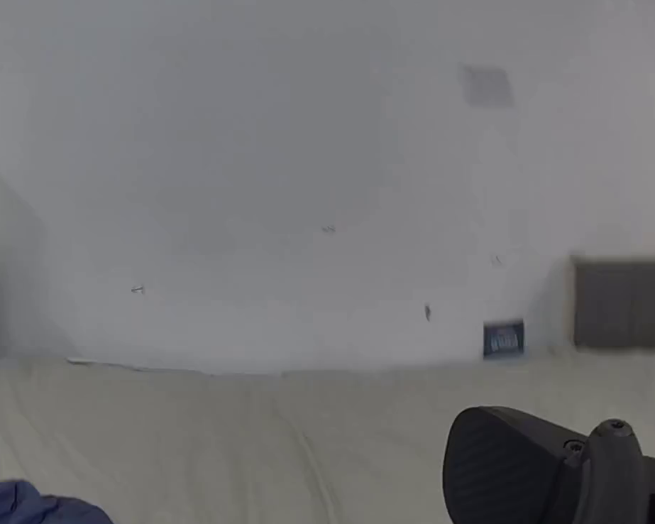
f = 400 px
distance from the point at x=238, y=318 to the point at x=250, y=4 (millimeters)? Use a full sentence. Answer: The 3D distance between the point at x=238, y=318 and the point at x=250, y=4 comes to 1150 mm.
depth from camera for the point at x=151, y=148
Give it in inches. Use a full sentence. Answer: The distance from the camera to the point at x=151, y=148 is 48.9 in.
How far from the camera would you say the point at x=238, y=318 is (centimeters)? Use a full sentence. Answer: The estimated depth of the point at x=238, y=318 from the camera is 129.1 cm.
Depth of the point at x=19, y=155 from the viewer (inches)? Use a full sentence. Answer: The point at x=19, y=155 sits 45.5 in from the camera.
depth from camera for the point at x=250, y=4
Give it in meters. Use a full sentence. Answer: From where the picture was taken, the point at x=250, y=4 is about 1.293 m away.
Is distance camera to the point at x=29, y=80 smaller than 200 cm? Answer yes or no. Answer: Yes.
